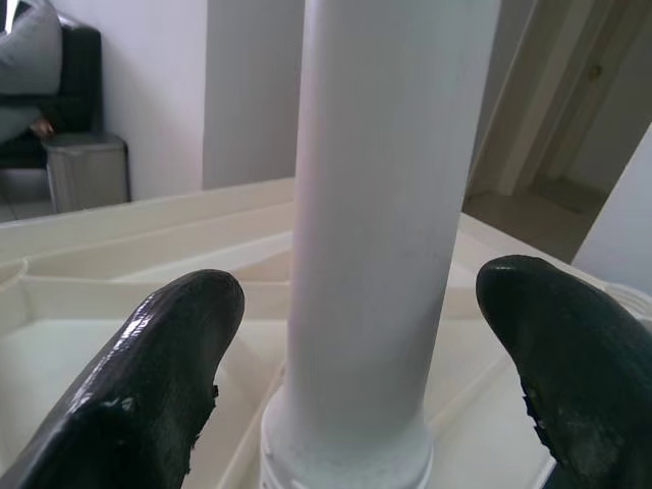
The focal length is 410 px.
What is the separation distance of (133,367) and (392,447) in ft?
0.227

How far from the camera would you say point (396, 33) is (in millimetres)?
69

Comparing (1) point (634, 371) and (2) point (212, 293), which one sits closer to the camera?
(1) point (634, 371)

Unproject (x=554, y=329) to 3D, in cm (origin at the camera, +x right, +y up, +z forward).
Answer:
(4.1, -1.6, 7.3)

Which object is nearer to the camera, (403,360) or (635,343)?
(635,343)

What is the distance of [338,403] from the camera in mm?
93

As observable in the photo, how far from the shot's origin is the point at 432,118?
75 mm

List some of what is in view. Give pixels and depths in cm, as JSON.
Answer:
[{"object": "leg", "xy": [377, 234], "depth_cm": 8.1}]

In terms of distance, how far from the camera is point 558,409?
0.071m

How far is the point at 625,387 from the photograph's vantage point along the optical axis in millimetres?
60

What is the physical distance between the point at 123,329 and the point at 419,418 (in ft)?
0.255

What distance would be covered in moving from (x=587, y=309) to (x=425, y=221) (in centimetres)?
3.2

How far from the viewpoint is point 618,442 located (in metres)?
0.061

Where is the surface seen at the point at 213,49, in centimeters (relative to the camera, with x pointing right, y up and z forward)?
(-23.5, 40.0, 85.5)

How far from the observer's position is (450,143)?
0.259ft

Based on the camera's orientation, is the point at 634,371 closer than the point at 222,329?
Yes

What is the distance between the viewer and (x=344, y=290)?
0.279 feet

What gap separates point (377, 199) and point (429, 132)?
0.051 feet
